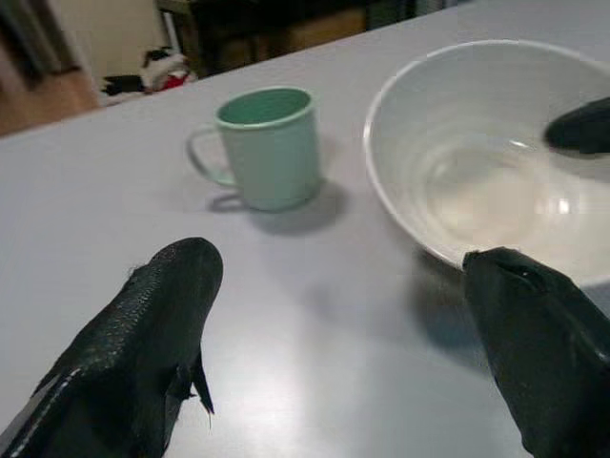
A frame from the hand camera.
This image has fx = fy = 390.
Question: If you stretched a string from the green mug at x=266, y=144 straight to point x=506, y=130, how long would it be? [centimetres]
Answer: Straight line: 16.0 cm.

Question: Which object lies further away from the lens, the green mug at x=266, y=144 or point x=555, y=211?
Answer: I think the green mug at x=266, y=144.

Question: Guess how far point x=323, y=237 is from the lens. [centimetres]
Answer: Around 29.2 cm.

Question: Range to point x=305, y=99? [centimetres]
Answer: It's about 31.4 cm away.

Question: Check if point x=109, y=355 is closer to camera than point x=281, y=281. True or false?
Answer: true

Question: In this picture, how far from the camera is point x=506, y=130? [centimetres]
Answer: Maybe 25.1 cm.

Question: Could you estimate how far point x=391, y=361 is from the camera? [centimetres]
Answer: Roughly 21.0 cm.

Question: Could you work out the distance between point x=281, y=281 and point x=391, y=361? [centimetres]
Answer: About 9.0 cm, straight-line.

